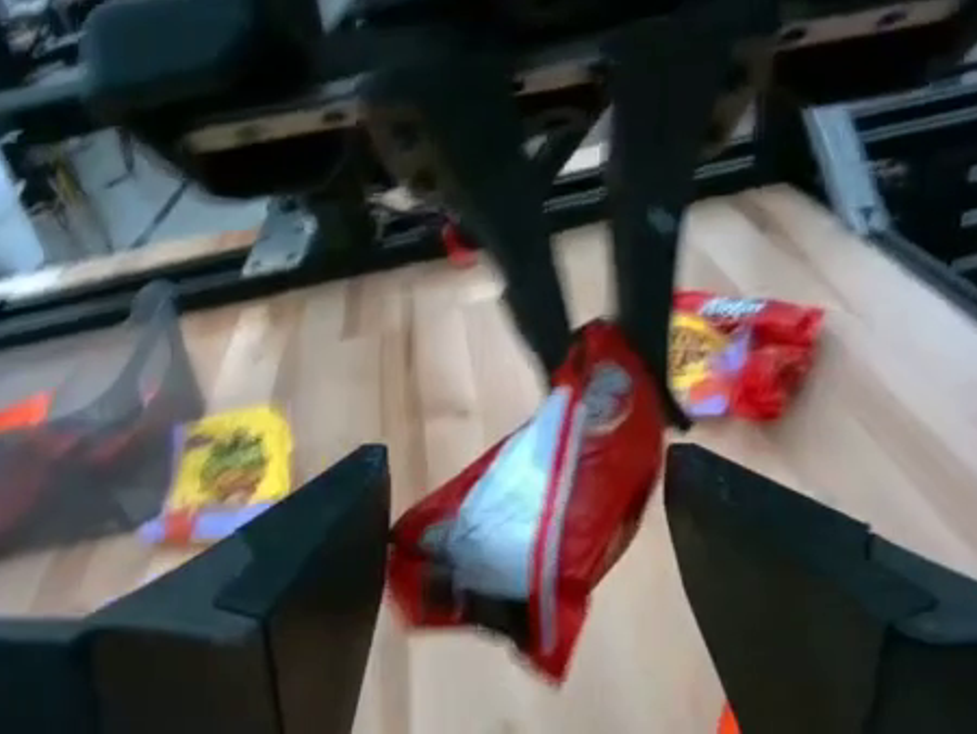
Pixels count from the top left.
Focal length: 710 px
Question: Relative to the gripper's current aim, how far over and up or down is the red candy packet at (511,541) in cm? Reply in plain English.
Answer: The in-plane displacement between the gripper axis and the red candy packet at (511,541) amounts to 0.4 centimeters left and 0.5 centimeters down.

